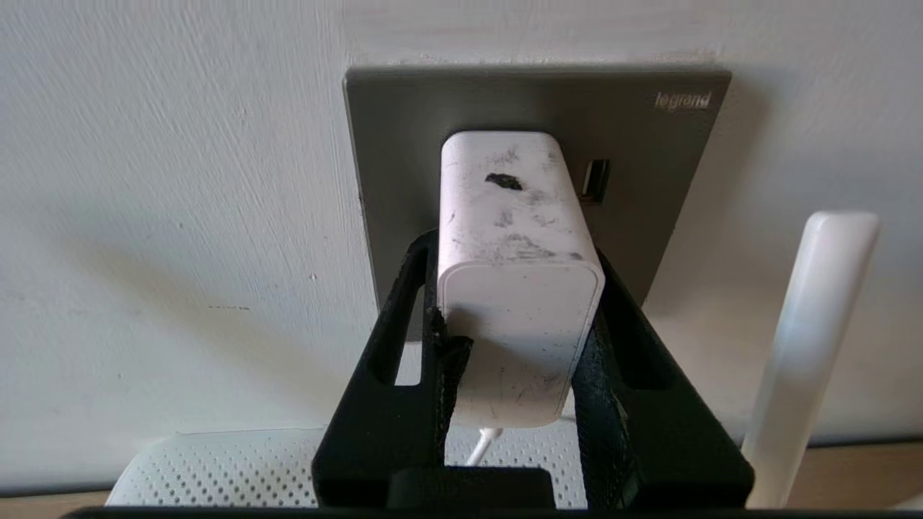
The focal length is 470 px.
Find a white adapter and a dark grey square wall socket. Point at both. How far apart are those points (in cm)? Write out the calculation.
White adapter: at (520, 271), depth: about 8.5 cm
Dark grey square wall socket: at (626, 117), depth: about 11.3 cm
Difference in the image plane: about 4.6 cm
Depth difference = 11.3 - 8.5 = 2.8 cm
Straight-line distance = sqrt(difference in the image plane^2 + depth difference^2) = sqrt(4.6^2 + 2.8^2) = 5.4 cm
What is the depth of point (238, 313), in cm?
15.6
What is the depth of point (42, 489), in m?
0.220
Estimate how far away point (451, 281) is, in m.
0.087
